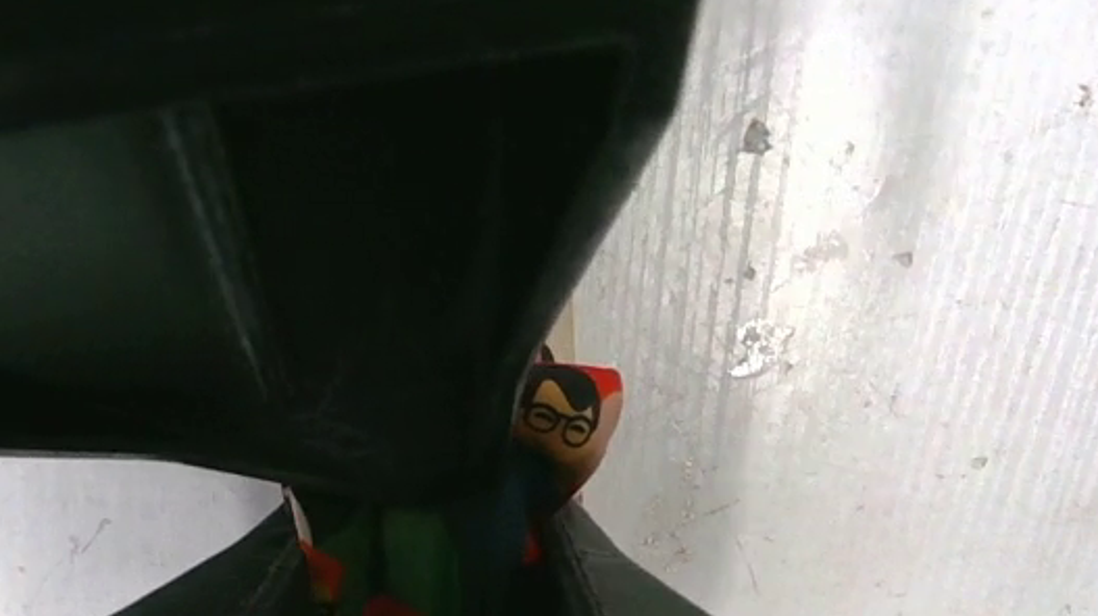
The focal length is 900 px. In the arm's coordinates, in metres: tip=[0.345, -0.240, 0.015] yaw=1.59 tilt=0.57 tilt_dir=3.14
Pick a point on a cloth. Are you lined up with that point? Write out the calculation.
Cloth: at (426, 575)
Spot straight below the gripper: (443, 496)
Offset right in the image ≈ -0.001 m
Offset up in the image ≈ 0.007 m, ignoring height (the point only appears below the landing spot because of the viewpoint)
Image right, in the arm's axes = (cos(yaw), sin(yaw)) = (cos(1.59), sin(1.59)) = (-0.019, 1.000)
Image up, in the arm's axes = (-sin(yaw), cos(yaw)) = (-1.000, -0.019)
Move = offset right * image right + offset up * image up = -0.001 * (-0.019, 1.000) + 0.007 * (-1.000, -0.019) = (-0.007, -0.001) m
Goal = tip + move = (0.345, -0.240) + (-0.007, -0.001) = (0.338, -0.241) m
Length of the move = sqrt((-0.007)^2 + (-0.001)^2) = 0.007 m
Lined up (within 0.02 m)? 0.007 < 0.02, so yes
